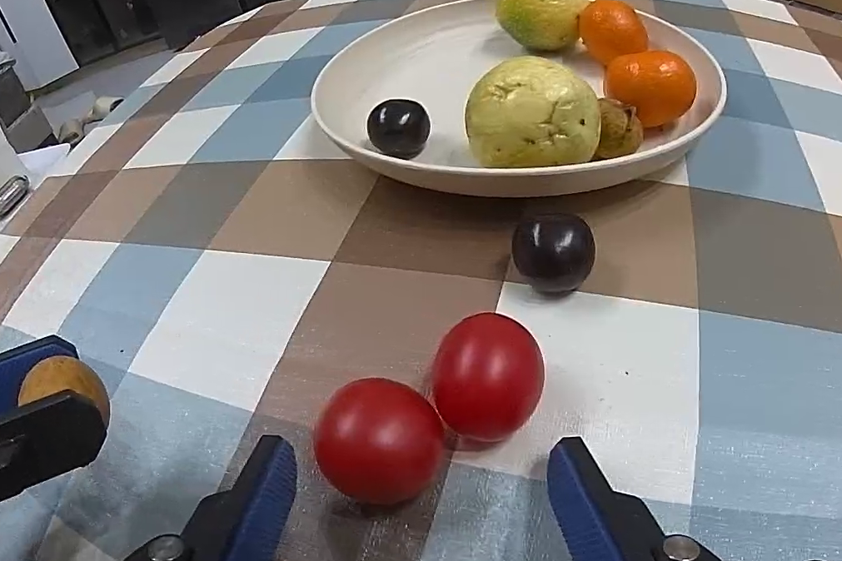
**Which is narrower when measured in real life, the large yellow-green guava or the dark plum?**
dark plum

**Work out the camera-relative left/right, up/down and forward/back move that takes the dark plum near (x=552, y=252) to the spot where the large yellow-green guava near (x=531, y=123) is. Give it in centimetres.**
left 0.4 / up 4.3 / forward 0.4

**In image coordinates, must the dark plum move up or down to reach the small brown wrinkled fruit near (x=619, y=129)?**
up

